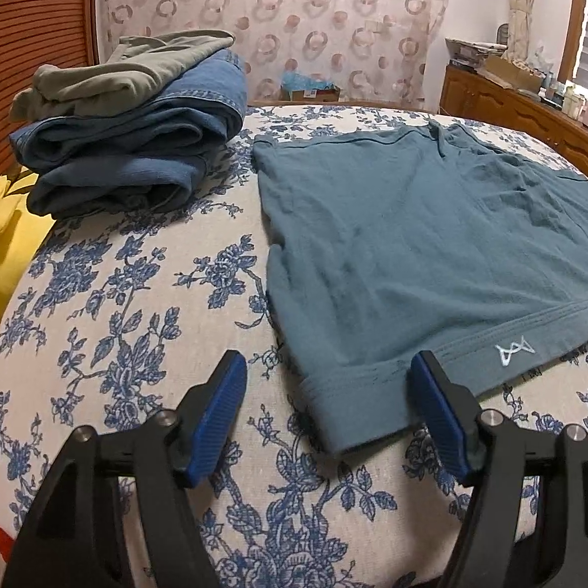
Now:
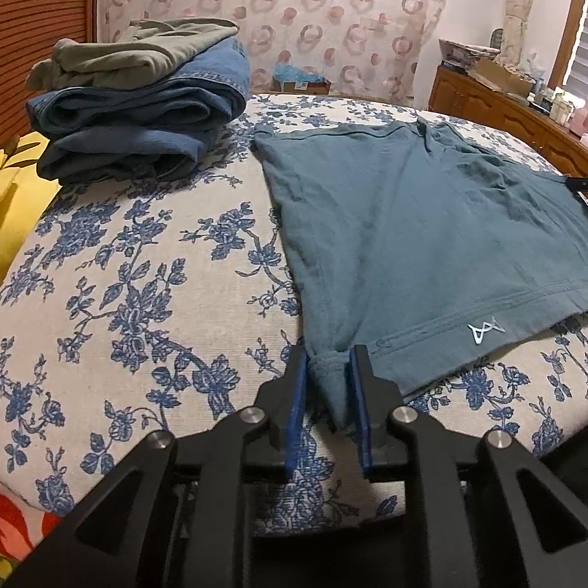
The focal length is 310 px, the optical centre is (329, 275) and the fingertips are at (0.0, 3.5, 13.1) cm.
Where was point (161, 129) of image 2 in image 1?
[150, 156]
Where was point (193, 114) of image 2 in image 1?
[185, 137]
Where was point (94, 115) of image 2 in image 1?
[78, 146]
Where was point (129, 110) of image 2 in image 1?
[113, 138]
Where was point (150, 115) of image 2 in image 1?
[136, 142]
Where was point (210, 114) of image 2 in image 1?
[202, 135]
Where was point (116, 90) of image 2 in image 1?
[98, 118]
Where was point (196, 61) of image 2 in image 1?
[184, 78]
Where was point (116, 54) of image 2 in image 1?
[93, 78]
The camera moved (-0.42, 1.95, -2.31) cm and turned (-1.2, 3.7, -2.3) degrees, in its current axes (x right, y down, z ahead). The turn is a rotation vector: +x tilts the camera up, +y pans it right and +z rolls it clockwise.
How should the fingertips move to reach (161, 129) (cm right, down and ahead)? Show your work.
Same point in image 1: (150, 156)
Lens distortion: too large to triangulate
Depth by eye: about 18.8 cm
Right of the camera: about -12.6 cm
Down from the camera: about -11.0 cm
From the fingertips = (right, down, depth) - fingertips = (-12.6, -11.0, 18.8) - (0.0, 3.5, 13.1) = (-12.6, -14.5, 5.7) cm
Would the fingertips close on that exact spot? no
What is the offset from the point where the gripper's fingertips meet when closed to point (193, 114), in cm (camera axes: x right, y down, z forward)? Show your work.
Same point in image 1: (185, 137)
Lens distortion: too large to triangulate
Depth by eye: about 19.6 cm
Right of the camera: about -10.4 cm
Down from the camera: about -12.3 cm
From the fingertips = (right, down, depth) - fingertips = (-10.4, -12.3, 19.6) - (0.0, 3.5, 13.1) = (-10.4, -15.8, 6.5) cm
Would the fingertips close on that exact spot? no
